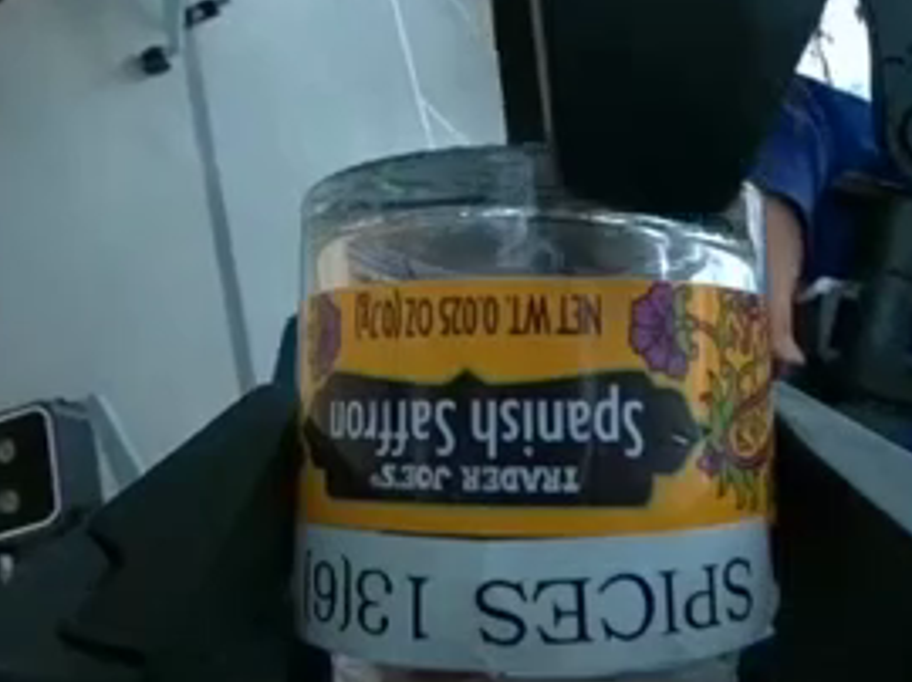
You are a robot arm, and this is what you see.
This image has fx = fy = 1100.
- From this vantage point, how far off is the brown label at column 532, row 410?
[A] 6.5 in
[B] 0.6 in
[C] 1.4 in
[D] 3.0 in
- [D] 3.0 in
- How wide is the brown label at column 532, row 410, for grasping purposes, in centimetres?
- 1.7 cm
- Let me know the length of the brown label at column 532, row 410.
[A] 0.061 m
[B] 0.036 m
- [B] 0.036 m
